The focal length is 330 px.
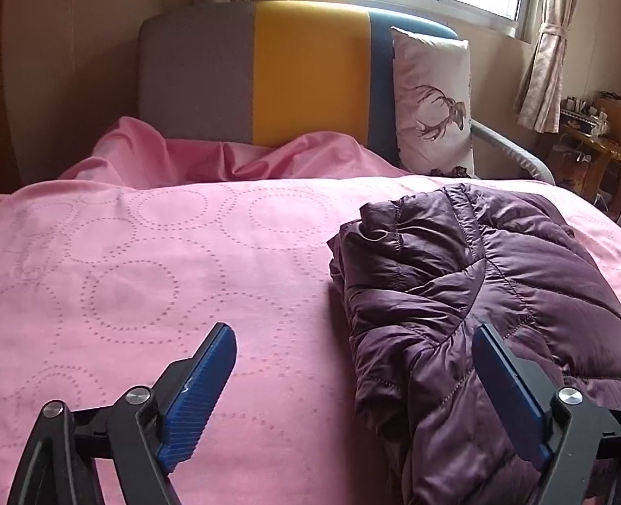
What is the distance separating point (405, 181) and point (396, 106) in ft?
2.093

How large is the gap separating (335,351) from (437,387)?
15.5 centimetres

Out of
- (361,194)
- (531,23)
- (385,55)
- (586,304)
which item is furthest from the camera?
(531,23)

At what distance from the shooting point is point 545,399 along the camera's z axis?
0.208ft

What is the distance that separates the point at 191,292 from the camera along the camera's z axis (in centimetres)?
32.2

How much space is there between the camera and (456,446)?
0.107 m

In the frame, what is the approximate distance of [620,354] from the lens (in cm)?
13.3

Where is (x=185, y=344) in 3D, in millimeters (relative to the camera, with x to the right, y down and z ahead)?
(-110, 79, 271)

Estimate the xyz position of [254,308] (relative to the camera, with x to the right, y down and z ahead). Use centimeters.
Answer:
(-5.4, 5.3, 31.4)

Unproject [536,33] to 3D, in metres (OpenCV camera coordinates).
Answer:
(1.185, -1.199, 1.226)

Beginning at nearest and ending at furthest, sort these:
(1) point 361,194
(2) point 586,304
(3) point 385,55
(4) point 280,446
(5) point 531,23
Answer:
(2) point 586,304 < (4) point 280,446 < (1) point 361,194 < (3) point 385,55 < (5) point 531,23

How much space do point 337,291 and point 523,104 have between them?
177.4 centimetres

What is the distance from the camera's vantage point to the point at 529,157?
35.52 inches

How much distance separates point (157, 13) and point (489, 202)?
1350 millimetres

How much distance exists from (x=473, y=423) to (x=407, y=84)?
3.665ft

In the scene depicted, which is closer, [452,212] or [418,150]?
[452,212]

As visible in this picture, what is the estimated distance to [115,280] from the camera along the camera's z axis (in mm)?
323

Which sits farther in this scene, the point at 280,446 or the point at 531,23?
the point at 531,23

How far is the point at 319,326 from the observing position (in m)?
0.300

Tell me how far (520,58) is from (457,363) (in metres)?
1.958

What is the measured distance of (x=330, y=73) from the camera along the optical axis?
1.005 m

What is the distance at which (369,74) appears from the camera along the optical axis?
1.030 metres

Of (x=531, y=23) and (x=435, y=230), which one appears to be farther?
(x=531, y=23)
